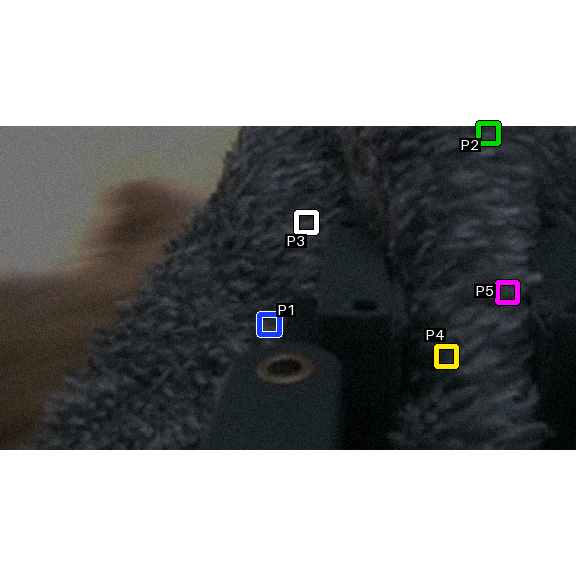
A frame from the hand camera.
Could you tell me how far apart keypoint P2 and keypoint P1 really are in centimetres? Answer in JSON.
{"estimate_cm": 4.3}
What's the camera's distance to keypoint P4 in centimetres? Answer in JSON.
{"estimate_cm": 8.4}
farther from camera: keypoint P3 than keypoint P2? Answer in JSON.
{"estimate": true}
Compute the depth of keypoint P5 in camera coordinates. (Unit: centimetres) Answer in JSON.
{"estimate_cm": 8.5}
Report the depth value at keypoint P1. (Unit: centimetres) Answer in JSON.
{"estimate_cm": 10.8}
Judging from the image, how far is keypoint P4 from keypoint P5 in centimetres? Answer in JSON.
{"estimate_cm": 1.1}
